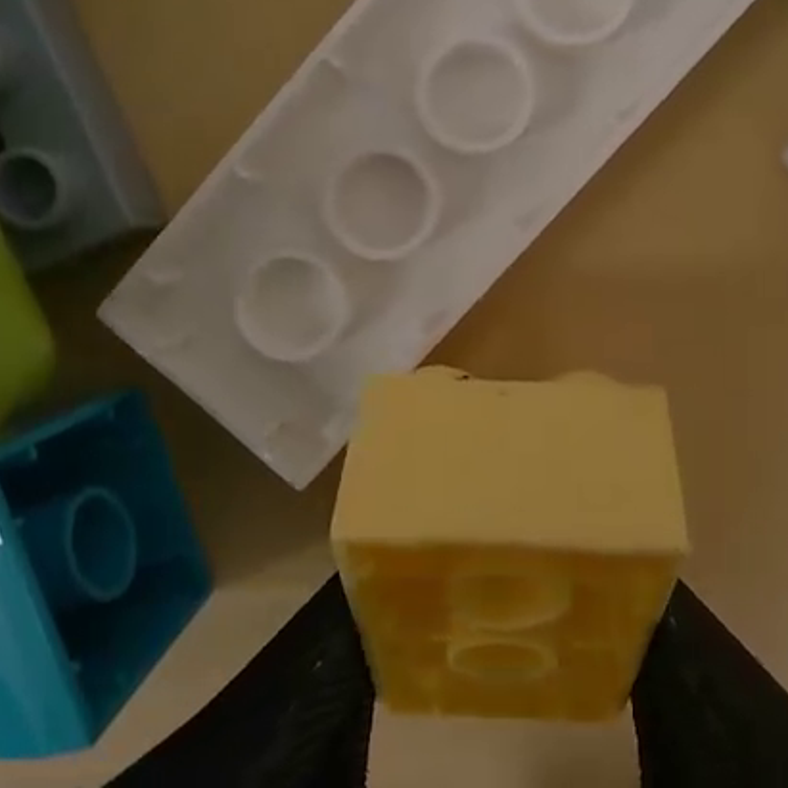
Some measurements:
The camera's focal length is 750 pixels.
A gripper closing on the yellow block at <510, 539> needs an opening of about 30 mm.
